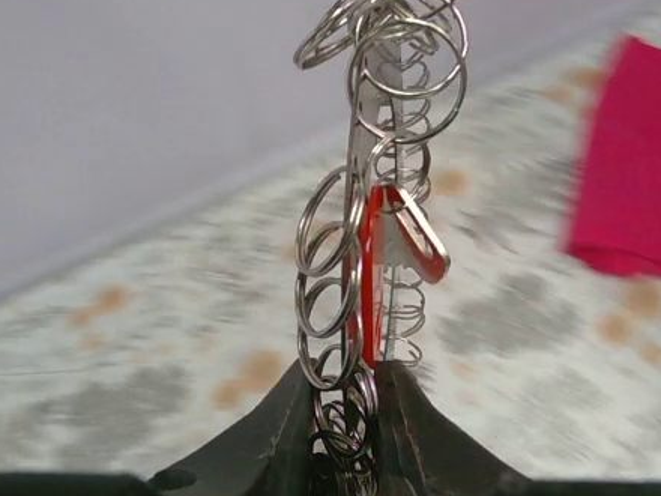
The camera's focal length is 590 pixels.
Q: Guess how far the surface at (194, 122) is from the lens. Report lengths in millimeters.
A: Roughly 668mm
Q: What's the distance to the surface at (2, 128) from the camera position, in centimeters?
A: Roughly 59.9cm
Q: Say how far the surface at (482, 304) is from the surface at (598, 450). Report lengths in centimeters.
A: Roughly 16.6cm
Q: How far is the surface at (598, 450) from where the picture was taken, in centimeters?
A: Roughly 45.5cm
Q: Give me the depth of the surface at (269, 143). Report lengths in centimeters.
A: Roughly 72.6cm
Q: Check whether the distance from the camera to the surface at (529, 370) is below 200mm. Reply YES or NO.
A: NO
